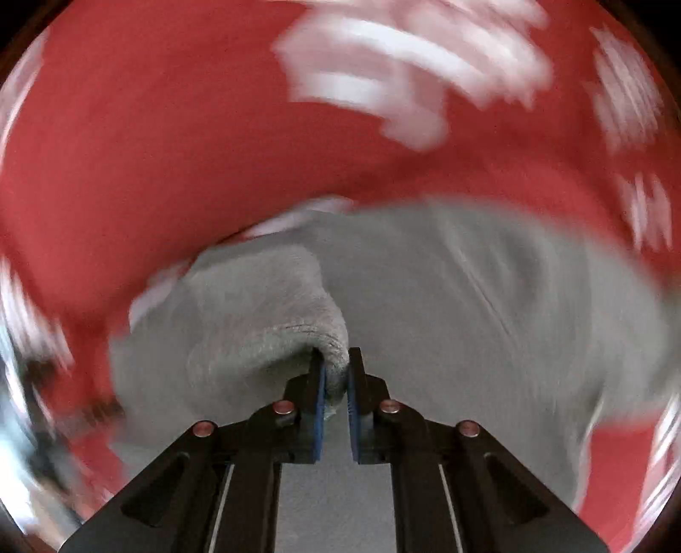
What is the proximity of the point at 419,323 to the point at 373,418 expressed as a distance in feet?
0.420

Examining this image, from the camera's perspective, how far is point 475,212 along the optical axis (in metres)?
0.215

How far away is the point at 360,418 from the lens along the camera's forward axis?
0.075 meters

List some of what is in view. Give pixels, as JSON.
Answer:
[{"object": "grey garment", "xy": [271, 315]}]

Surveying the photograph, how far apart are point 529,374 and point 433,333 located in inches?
3.29

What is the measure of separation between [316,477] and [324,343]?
118mm

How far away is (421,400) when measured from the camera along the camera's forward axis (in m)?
0.164

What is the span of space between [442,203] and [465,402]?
0.585 feet

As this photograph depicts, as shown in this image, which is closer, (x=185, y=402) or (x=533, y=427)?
(x=533, y=427)

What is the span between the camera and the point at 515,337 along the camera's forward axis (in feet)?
0.521

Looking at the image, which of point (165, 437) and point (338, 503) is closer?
point (338, 503)

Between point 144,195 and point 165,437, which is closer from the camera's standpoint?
point 144,195

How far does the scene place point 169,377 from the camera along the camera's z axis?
0.238 m

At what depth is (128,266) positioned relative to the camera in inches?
9.24

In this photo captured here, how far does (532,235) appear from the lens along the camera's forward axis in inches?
7.45

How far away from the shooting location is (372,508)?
0.132 meters

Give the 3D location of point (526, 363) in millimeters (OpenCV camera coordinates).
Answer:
(141, 54, 148)

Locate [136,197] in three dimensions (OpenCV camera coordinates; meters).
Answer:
(-0.163, -0.077, 0.164)
